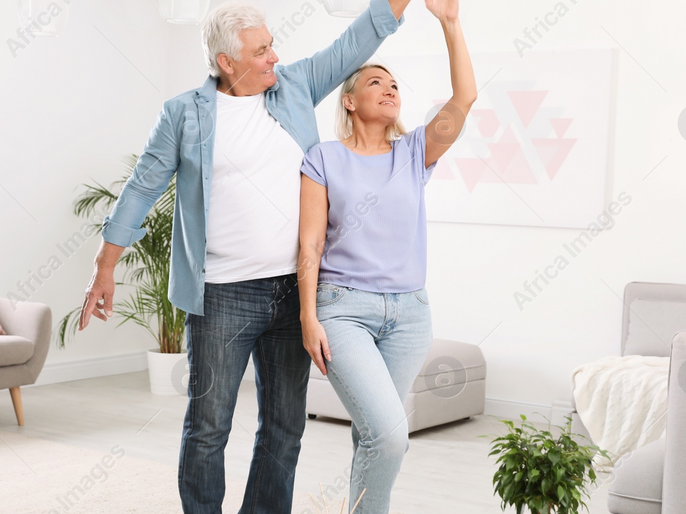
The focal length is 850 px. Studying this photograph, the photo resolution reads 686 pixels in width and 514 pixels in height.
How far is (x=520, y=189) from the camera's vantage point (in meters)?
4.80

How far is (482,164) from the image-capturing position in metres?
4.90

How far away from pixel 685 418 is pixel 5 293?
4166 mm

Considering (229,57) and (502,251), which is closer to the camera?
(229,57)

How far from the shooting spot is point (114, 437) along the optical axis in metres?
3.96

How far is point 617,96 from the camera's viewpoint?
180 inches

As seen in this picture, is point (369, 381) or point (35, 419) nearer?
point (369, 381)

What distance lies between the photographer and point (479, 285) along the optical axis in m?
4.97

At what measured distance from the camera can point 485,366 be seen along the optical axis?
190 inches

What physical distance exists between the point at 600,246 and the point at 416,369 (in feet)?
9.21

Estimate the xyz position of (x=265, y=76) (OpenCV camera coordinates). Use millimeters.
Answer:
(-207, -482, 2263)

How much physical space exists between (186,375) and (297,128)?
2815mm

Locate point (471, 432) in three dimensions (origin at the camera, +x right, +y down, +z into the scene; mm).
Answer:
(669, 912, 4449)

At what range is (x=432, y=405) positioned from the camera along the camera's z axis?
4.30 meters

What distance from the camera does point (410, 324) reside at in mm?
2112

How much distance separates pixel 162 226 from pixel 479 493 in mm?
2676

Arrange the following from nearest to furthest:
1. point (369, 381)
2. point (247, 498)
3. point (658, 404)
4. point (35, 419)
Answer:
point (369, 381)
point (247, 498)
point (658, 404)
point (35, 419)

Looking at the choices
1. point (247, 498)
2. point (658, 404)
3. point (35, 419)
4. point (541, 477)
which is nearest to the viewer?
point (541, 477)

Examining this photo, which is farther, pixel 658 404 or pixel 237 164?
pixel 658 404

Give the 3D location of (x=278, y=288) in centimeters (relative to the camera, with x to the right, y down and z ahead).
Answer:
(-17, 8, 226)

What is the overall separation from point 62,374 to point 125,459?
6.44 ft

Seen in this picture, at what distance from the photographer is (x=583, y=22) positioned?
4.65 meters

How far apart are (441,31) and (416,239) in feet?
11.3
